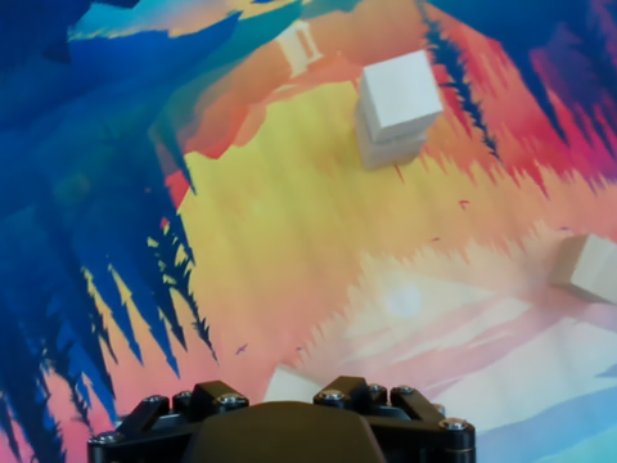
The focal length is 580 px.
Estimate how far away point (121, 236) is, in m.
0.359
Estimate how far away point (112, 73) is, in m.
0.366
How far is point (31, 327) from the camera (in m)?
0.355
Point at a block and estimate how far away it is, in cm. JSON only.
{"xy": [595, 264], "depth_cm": 32.3}
